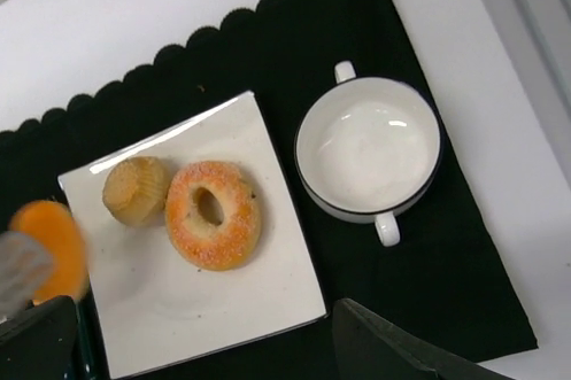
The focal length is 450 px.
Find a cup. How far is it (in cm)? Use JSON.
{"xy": [368, 139], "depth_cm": 37.6}
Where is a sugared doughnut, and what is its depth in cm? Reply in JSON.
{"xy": [213, 245], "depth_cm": 37.8}
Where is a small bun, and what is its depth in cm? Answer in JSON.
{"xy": [136, 185], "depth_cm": 39.1}
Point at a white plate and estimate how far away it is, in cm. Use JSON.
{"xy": [167, 311], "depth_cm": 41.9}
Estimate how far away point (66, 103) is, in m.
0.494
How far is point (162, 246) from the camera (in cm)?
43.0
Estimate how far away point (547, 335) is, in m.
0.335
